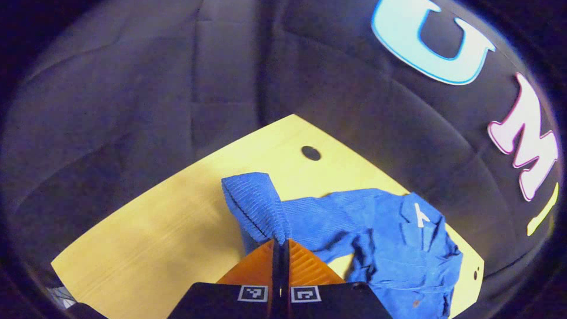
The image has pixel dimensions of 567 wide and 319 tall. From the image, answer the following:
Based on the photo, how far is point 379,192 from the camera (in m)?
0.397

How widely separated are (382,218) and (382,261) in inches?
4.73

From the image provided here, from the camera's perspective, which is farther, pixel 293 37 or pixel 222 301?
pixel 293 37

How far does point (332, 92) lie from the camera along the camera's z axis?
468 mm

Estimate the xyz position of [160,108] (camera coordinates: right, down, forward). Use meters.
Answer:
(-0.385, -0.195, 0.484)

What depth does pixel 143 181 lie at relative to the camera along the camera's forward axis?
0.576 meters

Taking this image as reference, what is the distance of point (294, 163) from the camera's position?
0.417 metres

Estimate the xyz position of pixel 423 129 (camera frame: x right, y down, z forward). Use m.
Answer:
(0.346, -0.096, 0.369)

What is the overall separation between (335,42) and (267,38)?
21.0 centimetres

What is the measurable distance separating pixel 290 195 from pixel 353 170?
204 mm

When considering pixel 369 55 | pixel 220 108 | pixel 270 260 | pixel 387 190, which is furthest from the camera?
pixel 220 108

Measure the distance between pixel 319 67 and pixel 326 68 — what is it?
2.0cm

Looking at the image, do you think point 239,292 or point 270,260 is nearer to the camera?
point 239,292

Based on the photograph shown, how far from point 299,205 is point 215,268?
18.3 centimetres

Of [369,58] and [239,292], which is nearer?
[239,292]

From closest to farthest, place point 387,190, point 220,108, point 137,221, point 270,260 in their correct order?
point 270,260 < point 137,221 < point 387,190 < point 220,108

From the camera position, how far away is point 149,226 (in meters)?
0.220

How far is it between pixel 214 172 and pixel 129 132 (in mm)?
384

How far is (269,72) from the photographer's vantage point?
539 mm

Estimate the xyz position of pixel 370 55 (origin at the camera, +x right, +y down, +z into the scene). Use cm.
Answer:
(20.5, -28.6, 34.8)

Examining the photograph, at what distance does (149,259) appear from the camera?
7.09 inches

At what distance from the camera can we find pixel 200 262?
0.682 feet

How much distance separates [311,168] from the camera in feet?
1.375
